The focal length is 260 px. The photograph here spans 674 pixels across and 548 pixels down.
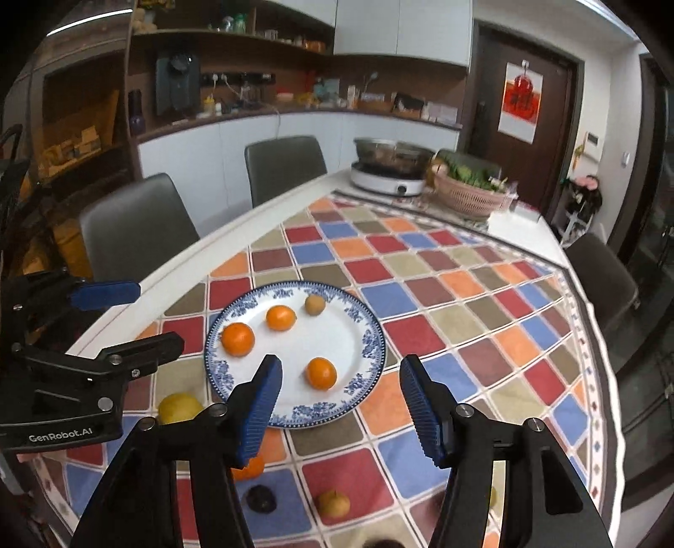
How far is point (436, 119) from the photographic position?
1602mm

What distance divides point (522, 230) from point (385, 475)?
32.35 inches

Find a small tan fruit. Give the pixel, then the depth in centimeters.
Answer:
[332,503], 15.8 centimeters

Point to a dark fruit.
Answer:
(260, 498)

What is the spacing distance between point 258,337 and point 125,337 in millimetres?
219

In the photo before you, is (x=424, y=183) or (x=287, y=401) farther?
(x=424, y=183)

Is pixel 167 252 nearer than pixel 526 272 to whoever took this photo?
No

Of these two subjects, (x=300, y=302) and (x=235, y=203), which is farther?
(x=235, y=203)

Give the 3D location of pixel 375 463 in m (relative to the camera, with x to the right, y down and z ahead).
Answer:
(0.033, 0.164, 0.206)

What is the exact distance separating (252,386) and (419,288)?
0.36 m

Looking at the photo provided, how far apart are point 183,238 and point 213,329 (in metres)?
0.61

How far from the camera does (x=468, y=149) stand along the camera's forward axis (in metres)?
1.75

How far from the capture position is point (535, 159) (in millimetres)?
1542

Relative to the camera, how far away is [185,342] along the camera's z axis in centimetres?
29.6

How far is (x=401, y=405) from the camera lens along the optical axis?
0.840 feet

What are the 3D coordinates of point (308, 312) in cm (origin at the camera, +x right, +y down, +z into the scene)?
(-4.3, 2.9, 34.2)

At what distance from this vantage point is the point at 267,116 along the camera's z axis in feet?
3.49

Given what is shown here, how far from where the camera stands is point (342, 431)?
0.760ft

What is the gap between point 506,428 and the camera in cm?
6.6
